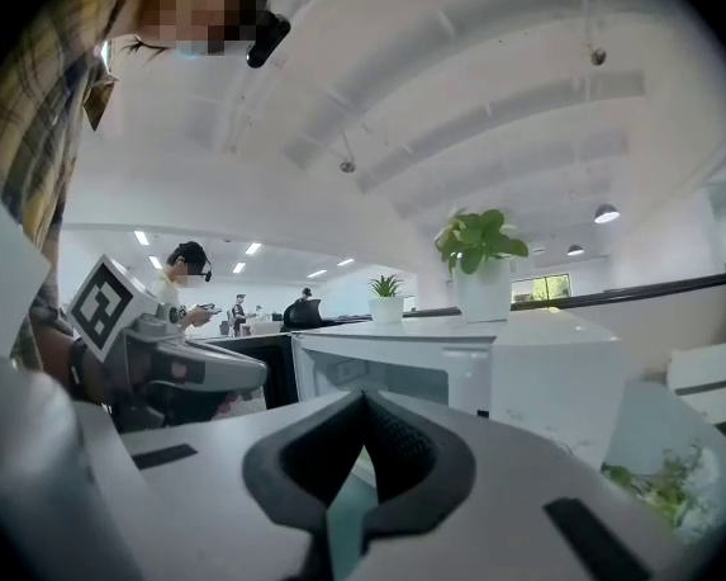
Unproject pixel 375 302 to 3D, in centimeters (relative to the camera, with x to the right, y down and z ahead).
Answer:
(2.3, 2.2, 34.4)

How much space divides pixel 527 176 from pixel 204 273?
196.71 inches

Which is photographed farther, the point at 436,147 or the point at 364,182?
the point at 364,182

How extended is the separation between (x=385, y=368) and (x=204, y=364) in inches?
18.24

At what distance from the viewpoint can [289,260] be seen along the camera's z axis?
536.9cm

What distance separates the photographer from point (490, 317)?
0.189 meters

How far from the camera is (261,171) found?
2563mm

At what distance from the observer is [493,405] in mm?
99

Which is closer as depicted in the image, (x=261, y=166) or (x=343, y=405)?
(x=343, y=405)

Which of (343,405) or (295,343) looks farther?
(295,343)

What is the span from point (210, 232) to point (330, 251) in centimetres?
198.7

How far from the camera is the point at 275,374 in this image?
1.043 feet

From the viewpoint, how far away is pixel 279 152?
2539 mm

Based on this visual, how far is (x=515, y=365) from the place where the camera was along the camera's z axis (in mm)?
94

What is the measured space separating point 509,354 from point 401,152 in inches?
146.36

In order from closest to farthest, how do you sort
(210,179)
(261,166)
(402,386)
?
(402,386) < (210,179) < (261,166)

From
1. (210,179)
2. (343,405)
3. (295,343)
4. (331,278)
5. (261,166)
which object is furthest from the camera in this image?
(331,278)

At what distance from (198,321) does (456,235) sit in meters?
1.311

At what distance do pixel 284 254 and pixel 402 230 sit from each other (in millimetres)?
3275

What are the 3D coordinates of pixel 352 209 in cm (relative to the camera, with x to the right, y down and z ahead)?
(-21.3, -166.6, 379.7)

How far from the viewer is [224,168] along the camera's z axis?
2182 millimetres

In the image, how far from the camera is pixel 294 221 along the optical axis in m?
2.979

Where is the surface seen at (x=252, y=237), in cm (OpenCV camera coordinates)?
(-162.8, -78.7, 257.5)
